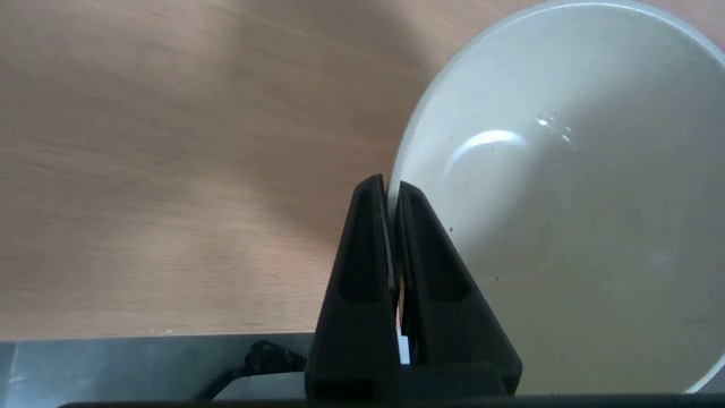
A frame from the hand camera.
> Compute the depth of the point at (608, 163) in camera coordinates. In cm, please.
16.1 cm
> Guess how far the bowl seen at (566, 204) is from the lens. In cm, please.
17.0 cm
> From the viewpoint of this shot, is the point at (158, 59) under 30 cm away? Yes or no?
yes
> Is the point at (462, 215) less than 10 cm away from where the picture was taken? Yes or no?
no
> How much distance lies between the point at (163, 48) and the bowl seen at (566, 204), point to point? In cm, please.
18.4 cm
